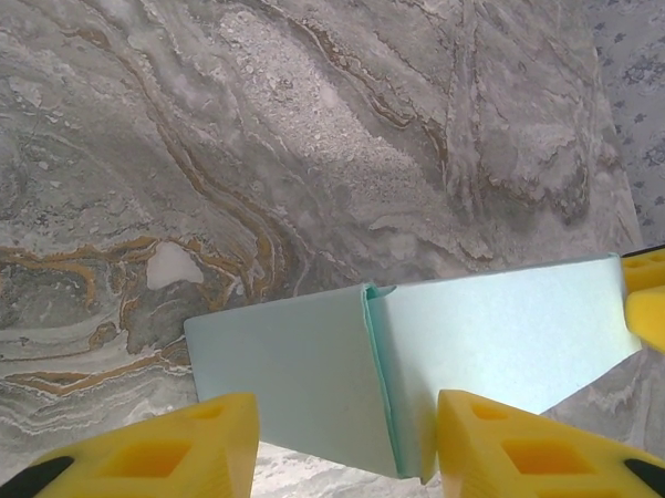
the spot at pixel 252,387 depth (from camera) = 13.2cm.
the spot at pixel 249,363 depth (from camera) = 13.1cm.
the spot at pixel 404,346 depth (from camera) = 9.3cm.
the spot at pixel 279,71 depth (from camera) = 21.8cm.
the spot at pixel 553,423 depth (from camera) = 7.2cm.
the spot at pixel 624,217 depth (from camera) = 50.7cm.
